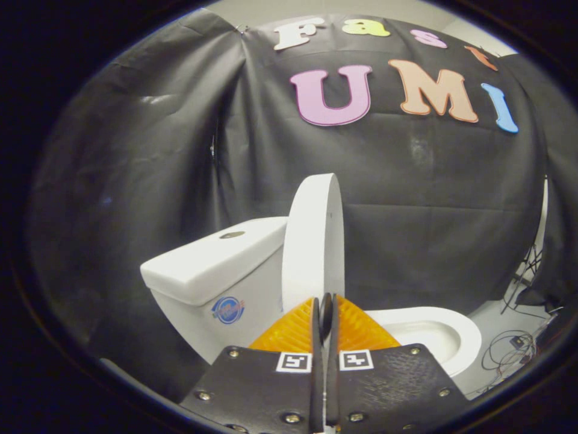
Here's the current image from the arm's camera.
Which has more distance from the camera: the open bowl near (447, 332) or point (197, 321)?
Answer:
The open bowl near (447, 332)
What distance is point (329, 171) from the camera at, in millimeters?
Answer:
Around 675 millimeters
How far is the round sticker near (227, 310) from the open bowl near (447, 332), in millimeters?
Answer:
Around 500 millimeters
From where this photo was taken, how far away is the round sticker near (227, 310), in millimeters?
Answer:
Around 203 millimeters
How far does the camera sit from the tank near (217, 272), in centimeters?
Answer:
Around 20.2 centimeters
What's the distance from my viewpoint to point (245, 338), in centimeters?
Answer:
Around 21.6 centimeters
